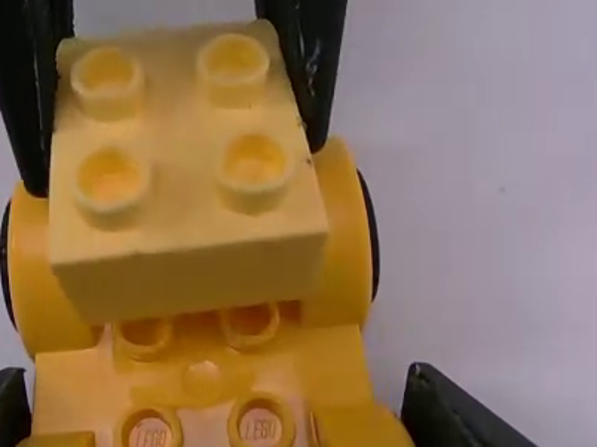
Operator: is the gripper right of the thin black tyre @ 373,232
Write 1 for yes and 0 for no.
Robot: 0
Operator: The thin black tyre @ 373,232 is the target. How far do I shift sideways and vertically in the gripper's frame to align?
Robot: right: 1.0 in, then up: 0.9 in
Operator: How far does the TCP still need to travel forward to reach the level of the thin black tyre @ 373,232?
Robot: approximately 0.5 in
